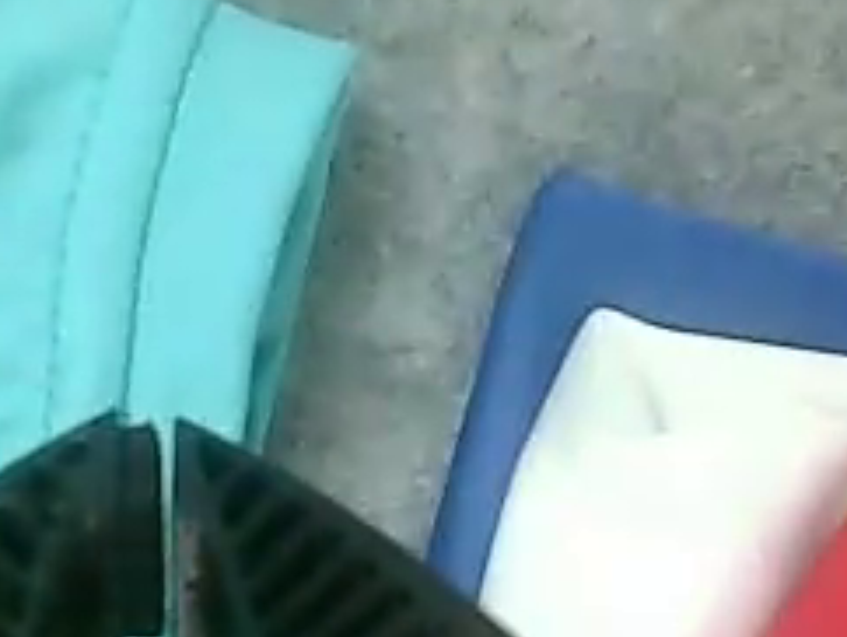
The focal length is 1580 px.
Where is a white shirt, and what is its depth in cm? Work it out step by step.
Location: (663, 488)
Edges: (554, 382), (804, 567)
Span in the image = √((804 - 554)² + (567 - 382)²) = 311 px
Physical span ≈ 3.2 cm
Depth = focal length · physical span / span in the image = 1580 · 3.2 / 311 = 16.3 cm
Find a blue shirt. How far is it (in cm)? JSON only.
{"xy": [540, 313], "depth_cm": 17.9}
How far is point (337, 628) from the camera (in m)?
0.11
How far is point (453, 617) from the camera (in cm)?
10.6
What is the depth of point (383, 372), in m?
0.19
